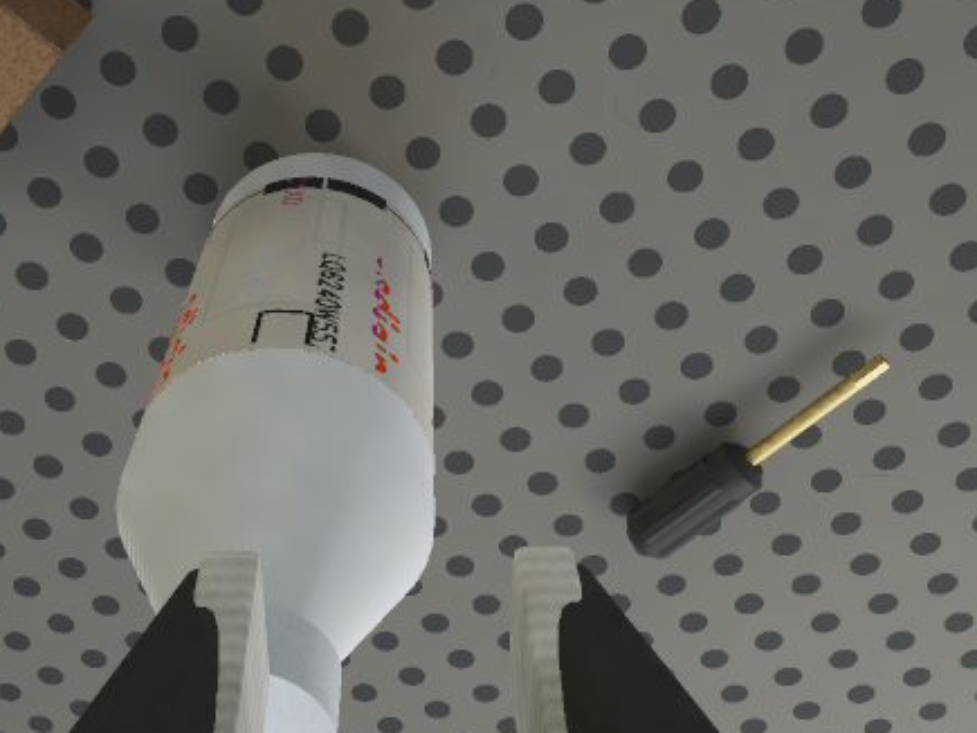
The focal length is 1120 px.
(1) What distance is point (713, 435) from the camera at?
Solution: ~0.332 m
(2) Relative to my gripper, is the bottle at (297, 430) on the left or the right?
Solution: left
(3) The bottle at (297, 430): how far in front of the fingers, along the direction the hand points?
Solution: ~0.073 m
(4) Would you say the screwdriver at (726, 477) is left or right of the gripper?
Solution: right
